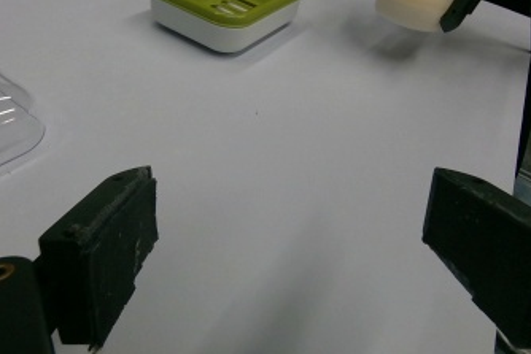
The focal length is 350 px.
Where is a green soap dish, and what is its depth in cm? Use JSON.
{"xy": [196, 8], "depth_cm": 27.1}
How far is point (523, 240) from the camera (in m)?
0.07
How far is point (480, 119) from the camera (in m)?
0.30
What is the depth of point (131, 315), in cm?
14.3
